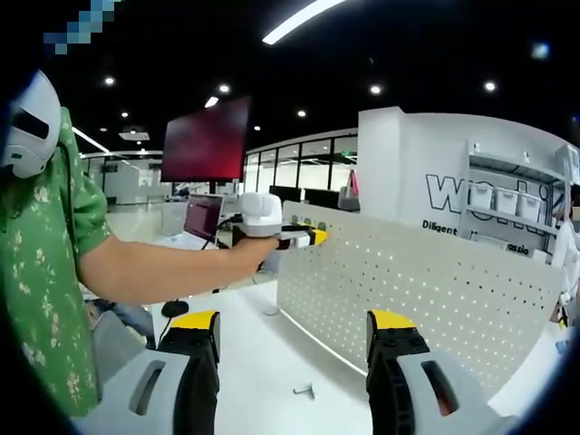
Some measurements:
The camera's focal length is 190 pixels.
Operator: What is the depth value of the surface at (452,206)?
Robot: about 182.4 cm
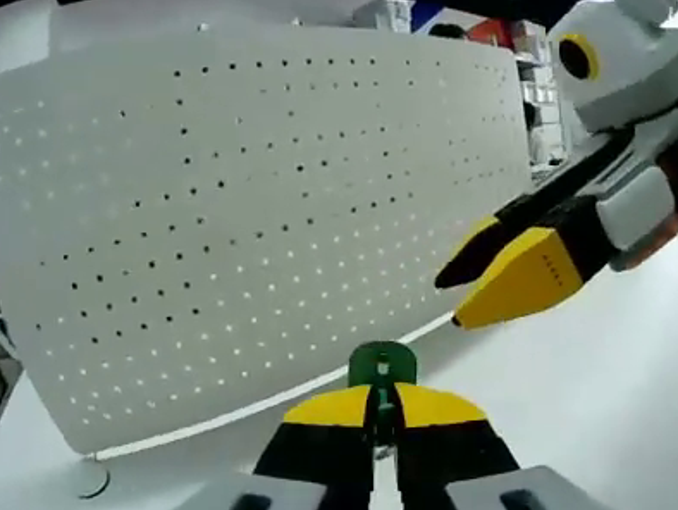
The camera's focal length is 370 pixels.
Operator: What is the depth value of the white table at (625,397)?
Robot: about 23.7 cm
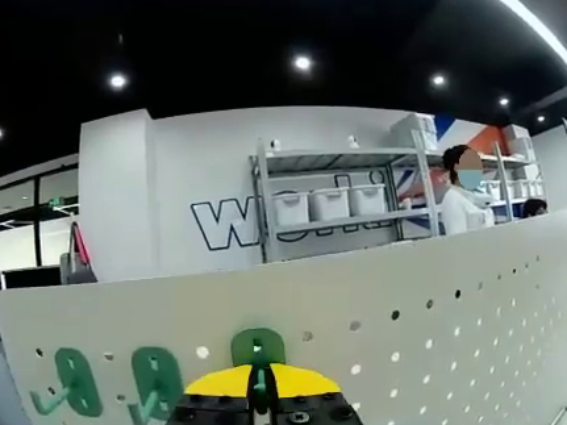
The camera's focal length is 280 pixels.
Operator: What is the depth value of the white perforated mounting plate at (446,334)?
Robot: about 14.3 cm
